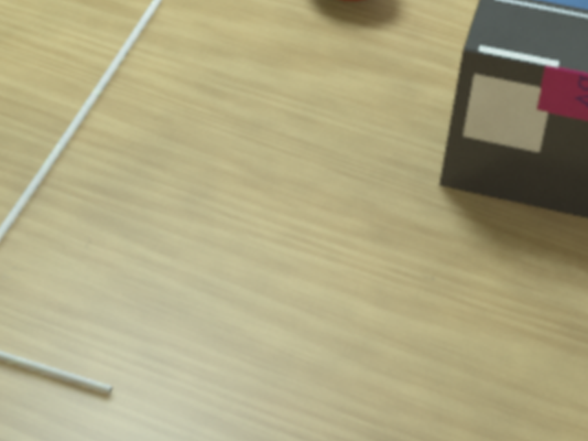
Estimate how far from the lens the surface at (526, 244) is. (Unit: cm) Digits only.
72.7

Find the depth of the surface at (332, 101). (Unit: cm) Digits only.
79.4

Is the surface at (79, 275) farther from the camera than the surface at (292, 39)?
No.

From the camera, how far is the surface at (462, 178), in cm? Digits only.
74.6

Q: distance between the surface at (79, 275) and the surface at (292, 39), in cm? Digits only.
19.7

